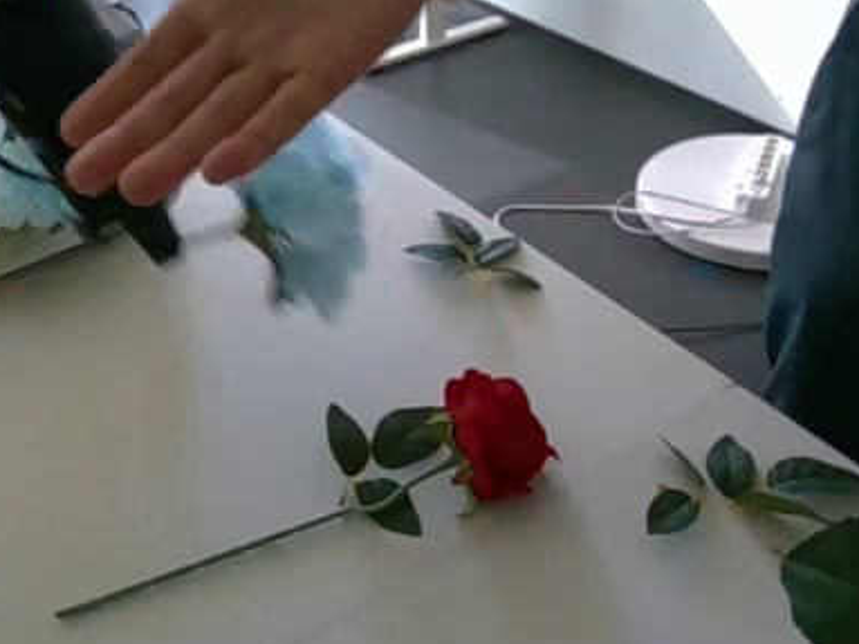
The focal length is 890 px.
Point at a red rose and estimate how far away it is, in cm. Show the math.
Position in the image: (503, 445)
Endpoints: (478, 372), (521, 494)
Size in the image = √((521 − 478)² + (494 − 372)²) = 129 px
True size ≈ 8.7 cm
Depth = focal length × true size ÷ size in the image = 890 × 8.7 ÷ 129 = 60.0 cm
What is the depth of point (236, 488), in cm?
63.0
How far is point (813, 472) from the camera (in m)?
0.579
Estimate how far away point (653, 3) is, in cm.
251.2
